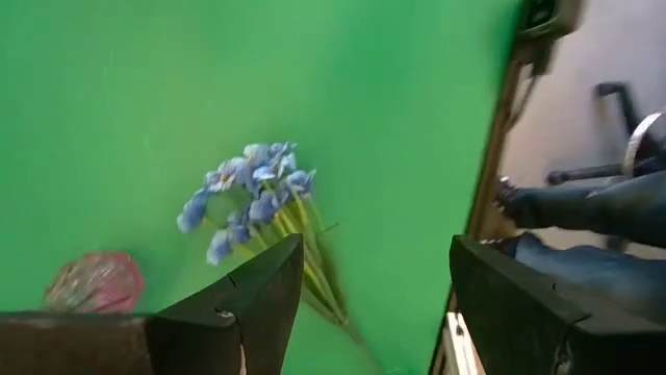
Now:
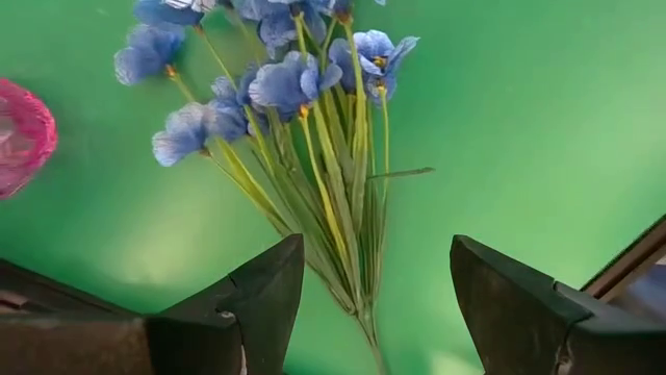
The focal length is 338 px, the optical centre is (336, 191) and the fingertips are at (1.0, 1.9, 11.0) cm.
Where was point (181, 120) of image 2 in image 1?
[217, 240]
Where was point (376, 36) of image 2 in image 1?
[297, 173]
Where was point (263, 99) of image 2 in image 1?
[256, 217]
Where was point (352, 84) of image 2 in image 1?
[293, 197]
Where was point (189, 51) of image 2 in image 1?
[210, 208]
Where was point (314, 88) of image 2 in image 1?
[278, 203]
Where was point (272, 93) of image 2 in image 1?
[259, 212]
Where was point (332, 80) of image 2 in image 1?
[284, 197]
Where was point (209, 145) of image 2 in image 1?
[233, 248]
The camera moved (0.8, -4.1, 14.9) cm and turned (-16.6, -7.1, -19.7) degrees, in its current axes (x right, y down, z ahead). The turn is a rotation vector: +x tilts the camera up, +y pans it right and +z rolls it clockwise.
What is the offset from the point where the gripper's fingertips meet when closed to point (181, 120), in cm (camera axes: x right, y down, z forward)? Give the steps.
Same point in image 1: (217, 240)
Lens distortion: small
Corrected for the turn = (217, 240) rotated by (16.6, 7.1, 19.7) degrees = (268, 108)
Parallax in x = 268 − 181 = 87 px
Pixels from centre = 268 − 336 = -68 px
Depth = (focal length × move right − pixels from centre × move ahead) ÷ parallax = (338 × 0.8 − (-68) × 14.9) ÷ 87 = (270.4 − (-1013.2)) ÷ 87 = 1283.6 ÷ 87 = 14.8 cm
Right of the camera = (x − centre x) × depth ÷ focal length = (181 − 336) × 14.8 ÷ 338 = -6.8 cm
Down from the camera = (y − centre y) × depth ÷ focal length = (120 − 191) × 14.8 ÷ 338 = -3.1 cm
From the fingertips = (right, down, depth) − fingertips = (-6.8, -3.1, 14.8) − (1.0, 1.9, 11.0) = (-7.8, -5.0, 3.8) cm
If I closed now, would that point be between the fingertips? no
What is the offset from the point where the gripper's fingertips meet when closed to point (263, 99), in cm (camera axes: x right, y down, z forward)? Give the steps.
Same point in image 1: (256, 217)
Lens distortion: small
Corrected for the turn = (256, 217) rotated by (16.6, 7.1, 19.7) degrees = (310, 98)
Parallax in x = 310 − 263 = 47 px
Pixels from centre = 310 − 336 = -26 px
Depth = (focal length × move right − pixels from centre × move ahead) ÷ parallax = (338 × 0.8 − (-26) × 14.9) ÷ 47 = (270.4 − (-387.4)) ÷ 47 = 657.8 ÷ 47 = 14.0 cm
Right of the camera = (x − centre x) × depth ÷ focal length = (263 − 336) × 14.0 ÷ 338 = -3.0 cm
Down from the camera = (y − centre y) × depth ÷ focal length = (99 − 191) × 14.0 ÷ 338 = -3.8 cm
From the fingertips = (right, down, depth) − fingertips = (-3.0, -3.8, 14.0) − (1.0, 1.9, 11.0) = (-4.0, -5.7, 3.0) cm
If I closed now, would that point be between the fingertips? no
